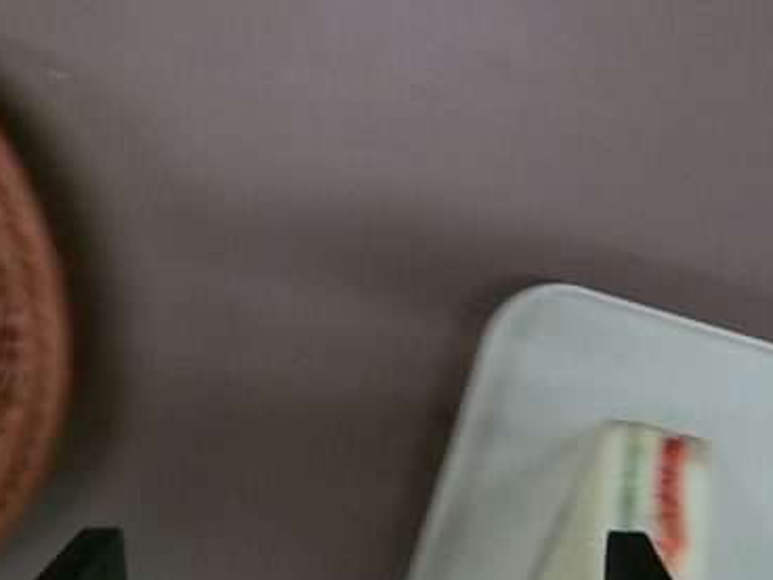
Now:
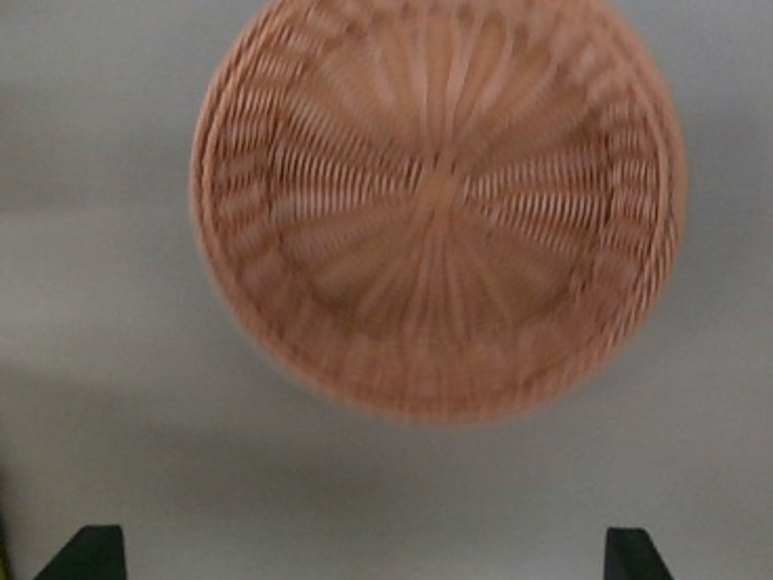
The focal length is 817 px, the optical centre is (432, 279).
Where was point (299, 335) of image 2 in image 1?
out of view
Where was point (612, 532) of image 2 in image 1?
on the gripper
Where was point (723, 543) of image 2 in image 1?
out of view
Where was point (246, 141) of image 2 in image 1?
out of view
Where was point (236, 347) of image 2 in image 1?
out of view
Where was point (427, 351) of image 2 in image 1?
out of view
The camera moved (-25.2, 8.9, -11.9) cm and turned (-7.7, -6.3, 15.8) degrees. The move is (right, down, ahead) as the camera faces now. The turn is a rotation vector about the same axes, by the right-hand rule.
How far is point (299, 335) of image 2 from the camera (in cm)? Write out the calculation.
Match in image 1: out of view, so can't triangulate
Estimated depth ≈ 53.5 cm
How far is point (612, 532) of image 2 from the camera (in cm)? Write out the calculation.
Match in image 1: it moves with the camera, so can't triangulate
Estimated depth ≈ 14.0 cm
